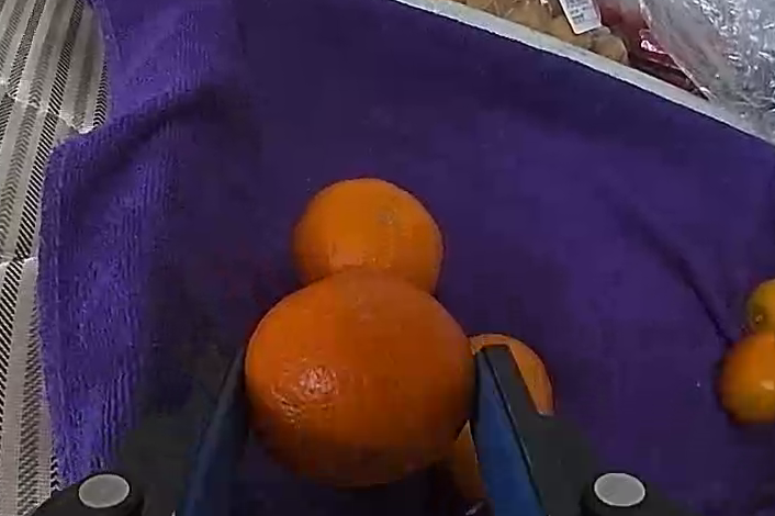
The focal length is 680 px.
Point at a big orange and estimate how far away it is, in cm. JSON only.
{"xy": [355, 371], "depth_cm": 10.2}
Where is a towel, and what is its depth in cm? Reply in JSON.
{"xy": [610, 223], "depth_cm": 26.3}
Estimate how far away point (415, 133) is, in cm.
25.1
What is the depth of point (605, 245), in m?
0.252
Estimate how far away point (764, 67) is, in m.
0.350
